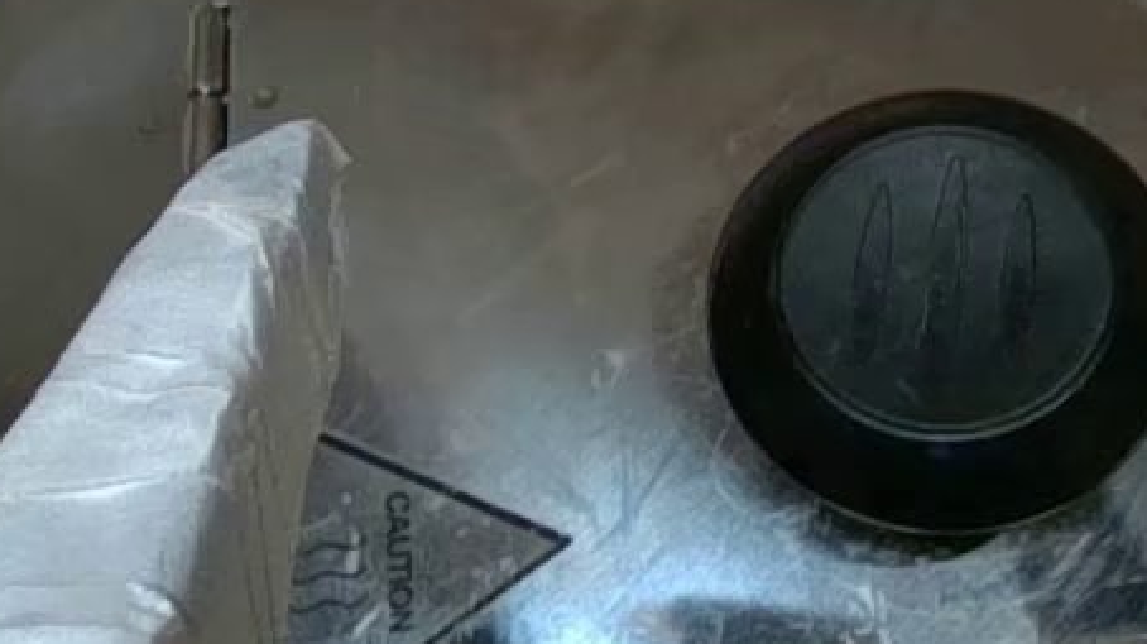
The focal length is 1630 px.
- Which way would a fan aimed from the stainless lid at the black knob push the air, left or right as seen by the camera?
(A) left
(B) right
- B
- Suppose the picture is drawn on a screen starting at its bottom row. Which shows up first, the black knob or the stainless lid?
(A) the black knob
(B) the stainless lid
- A
- Suppose wrapping paper unrolled sideways across the frame reached the black knob first and the stainless lid second. Which edge, right or left, did it start at?
(A) right
(B) left
- A
